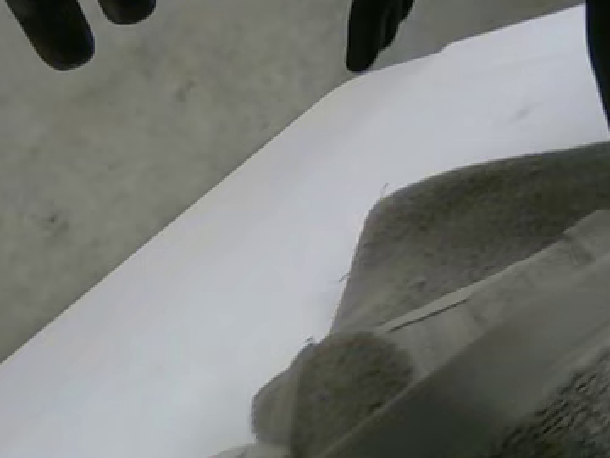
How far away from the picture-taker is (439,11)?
41.21 inches

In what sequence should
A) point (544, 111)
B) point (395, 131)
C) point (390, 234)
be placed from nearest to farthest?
point (390, 234)
point (544, 111)
point (395, 131)

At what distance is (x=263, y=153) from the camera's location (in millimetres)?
784

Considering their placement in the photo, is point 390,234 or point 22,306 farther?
point 22,306

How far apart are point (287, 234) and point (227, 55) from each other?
34.6 cm

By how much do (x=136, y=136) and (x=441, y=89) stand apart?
1.058ft

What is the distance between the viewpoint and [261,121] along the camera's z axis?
82.3 centimetres

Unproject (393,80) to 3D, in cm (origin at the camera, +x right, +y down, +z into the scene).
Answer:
(10.5, -17.4, 77.5)

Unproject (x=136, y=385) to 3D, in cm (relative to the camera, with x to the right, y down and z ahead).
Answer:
(-11.0, 10.3, 44.2)

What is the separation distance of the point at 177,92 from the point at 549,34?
1.305ft

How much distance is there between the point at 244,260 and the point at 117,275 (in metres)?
0.189

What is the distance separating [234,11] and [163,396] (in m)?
0.527

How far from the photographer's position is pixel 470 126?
1.698 feet

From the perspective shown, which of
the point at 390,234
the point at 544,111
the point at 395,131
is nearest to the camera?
the point at 390,234

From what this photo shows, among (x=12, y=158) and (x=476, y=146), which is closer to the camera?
(x=476, y=146)

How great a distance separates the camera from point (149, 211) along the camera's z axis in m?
0.723

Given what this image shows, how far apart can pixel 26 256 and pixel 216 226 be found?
182 millimetres

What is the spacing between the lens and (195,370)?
1.371 feet

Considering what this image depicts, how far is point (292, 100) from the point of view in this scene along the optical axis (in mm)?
856

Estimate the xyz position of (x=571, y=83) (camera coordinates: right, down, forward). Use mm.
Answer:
(203, -110, 495)

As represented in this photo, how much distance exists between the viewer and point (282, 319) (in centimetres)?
41.4

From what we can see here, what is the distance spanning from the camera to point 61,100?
2.169 ft

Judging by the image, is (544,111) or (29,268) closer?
(544,111)
